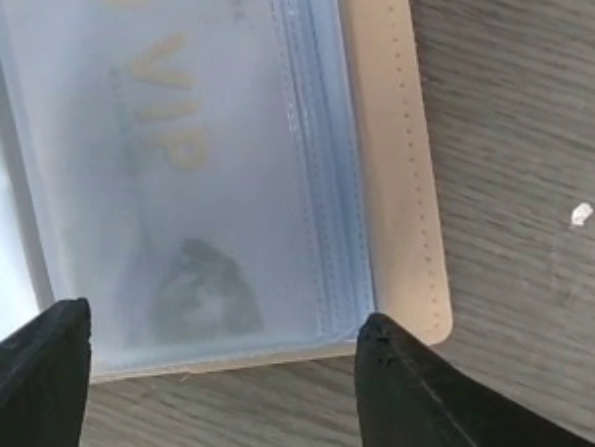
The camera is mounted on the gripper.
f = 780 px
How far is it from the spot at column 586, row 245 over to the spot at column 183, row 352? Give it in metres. They're about 0.086 metres apart.
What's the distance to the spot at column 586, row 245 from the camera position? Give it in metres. Approximately 0.162 metres.
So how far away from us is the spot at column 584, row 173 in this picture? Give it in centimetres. It's about 15.9 centimetres away.
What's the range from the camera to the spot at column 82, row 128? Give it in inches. Roughly 6.1 inches.
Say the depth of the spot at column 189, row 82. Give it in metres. Approximately 0.151 metres.
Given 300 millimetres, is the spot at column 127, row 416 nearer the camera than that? yes
